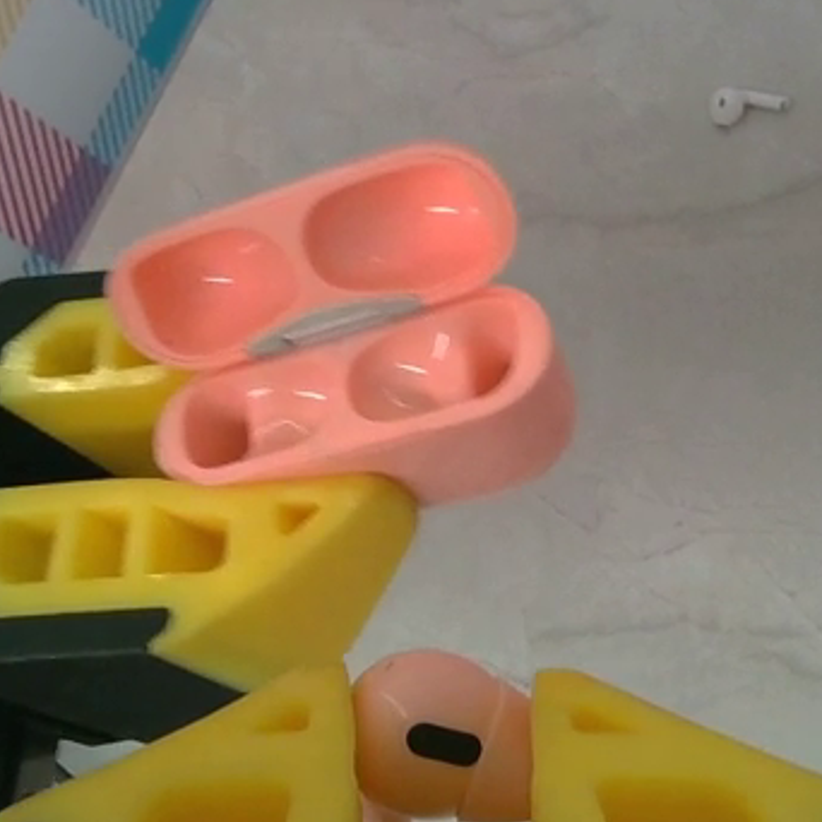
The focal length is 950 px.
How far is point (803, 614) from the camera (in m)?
0.338
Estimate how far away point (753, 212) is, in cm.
40.5
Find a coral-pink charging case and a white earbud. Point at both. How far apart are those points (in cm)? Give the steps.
Coral-pink charging case: at (352, 342), depth ≈ 13.6 cm
White earbud: at (731, 102), depth ≈ 42.2 cm
Offset across the image ≈ 18.7 cm
Depth offset = 42.2 - 13.6 = 28.6 cm
Total distance = sqrt(offset across the image^2 + depth offset^2) = sqrt(18.7^2 + 28.6^2) = 34.2 cm
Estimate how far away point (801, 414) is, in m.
0.364
